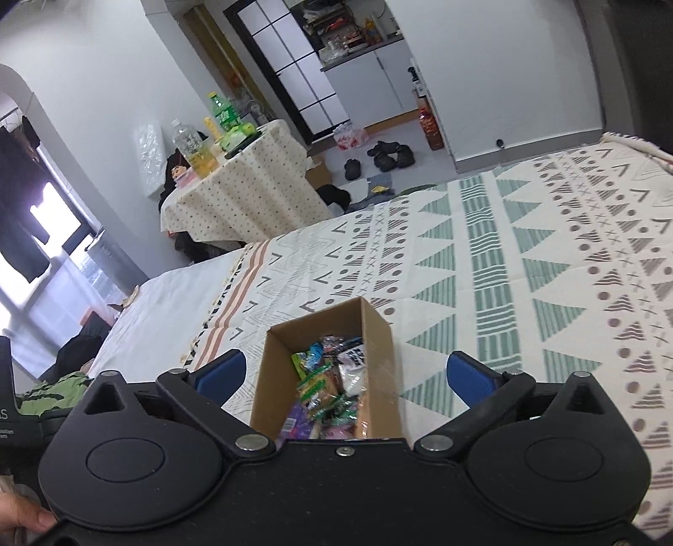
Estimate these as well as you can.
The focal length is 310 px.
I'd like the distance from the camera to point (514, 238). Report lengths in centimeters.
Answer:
~46.0 centimeters
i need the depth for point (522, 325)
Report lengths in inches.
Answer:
~13.7 inches
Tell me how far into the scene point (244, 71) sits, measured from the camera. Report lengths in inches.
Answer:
~108.5 inches
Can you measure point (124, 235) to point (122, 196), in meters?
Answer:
~0.233 meters
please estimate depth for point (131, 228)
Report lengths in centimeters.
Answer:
~146.8 centimeters
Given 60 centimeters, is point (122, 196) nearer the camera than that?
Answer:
no
